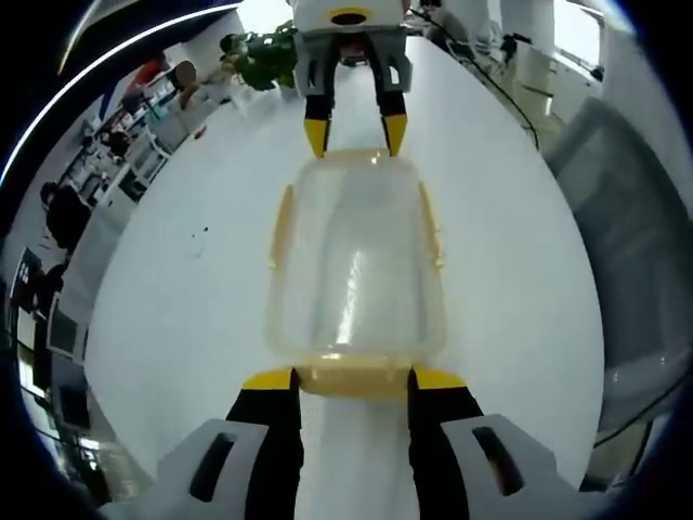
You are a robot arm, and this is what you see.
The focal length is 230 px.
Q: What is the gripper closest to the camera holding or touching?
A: A clear plastic container
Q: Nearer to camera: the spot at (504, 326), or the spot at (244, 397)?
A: the spot at (244, 397)
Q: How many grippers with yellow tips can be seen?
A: There are two grippers with yellow tips.
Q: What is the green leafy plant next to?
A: The green leafy plant is next to the far end of the white table.
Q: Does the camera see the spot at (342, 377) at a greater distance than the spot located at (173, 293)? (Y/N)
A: N
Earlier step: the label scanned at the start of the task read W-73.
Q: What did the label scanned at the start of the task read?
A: The label read W-73.
